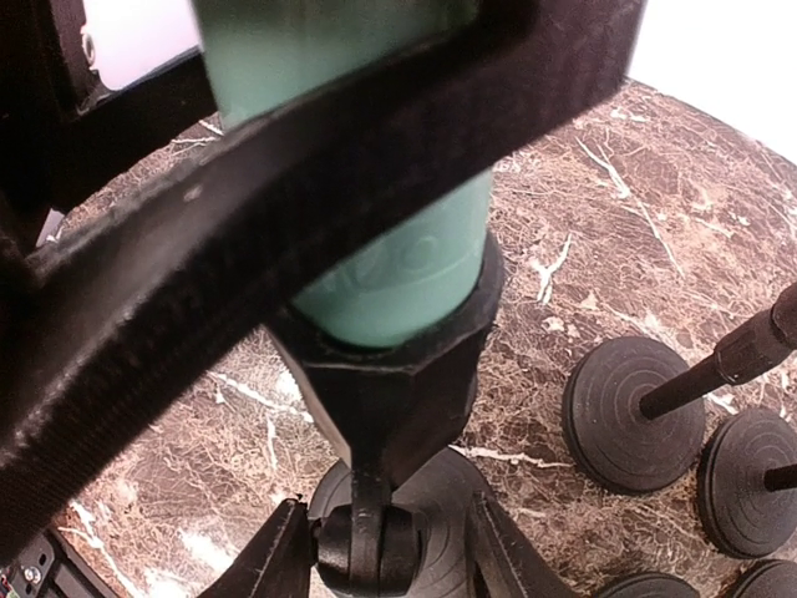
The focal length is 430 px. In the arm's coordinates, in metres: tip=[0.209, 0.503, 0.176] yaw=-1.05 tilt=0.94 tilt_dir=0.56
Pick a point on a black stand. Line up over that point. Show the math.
Black stand: at (740, 485)
Going straight down, the gripper lands at: (388, 517)
Offset right in the picture ≈ 0.232 m
Offset up in the picture ≈ -0.013 m (measured parallel to the ground, though from here the point appears above the landing spot)
Picture right, in the arm's axes = (cos(yaw), sin(yaw)) = (cos(-1.05), sin(-1.05)) = (0.498, -0.867)
Picture up, in the arm's axes = (-sin(yaw), cos(yaw)) = (0.867, 0.498)
Move = offset right * picture right + offset up * picture up = 0.232 * (0.498, -0.867) + (-0.013) * (0.867, 0.498) = (0.104, -0.208) m
New position = tip + move = (0.209, 0.503) + (0.104, -0.208) = (0.313, 0.295) m
Distance to move = sqrt(0.104^2 + (-0.208)^2) = 0.233 m
Lined up before the move (within 0.02 m)? 0.233 >= 0.02, so no
